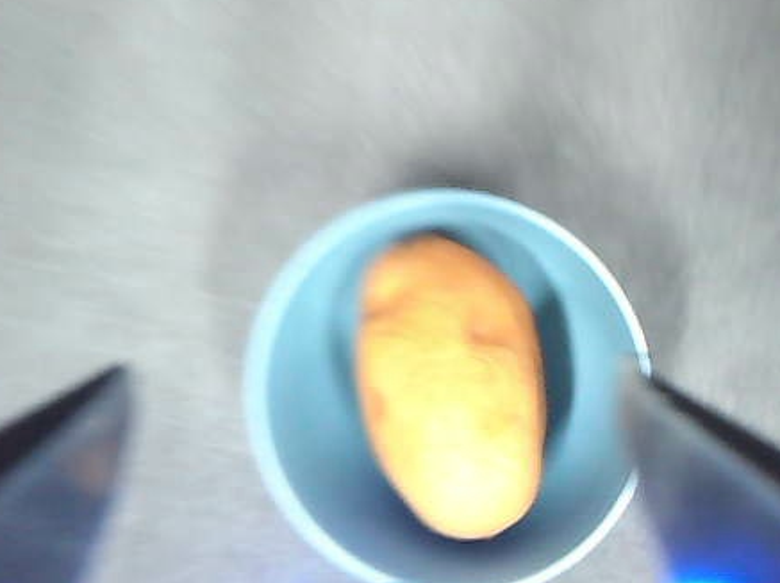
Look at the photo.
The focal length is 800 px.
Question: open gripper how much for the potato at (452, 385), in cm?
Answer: 5.9 cm

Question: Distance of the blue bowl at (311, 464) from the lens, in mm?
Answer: 260 mm

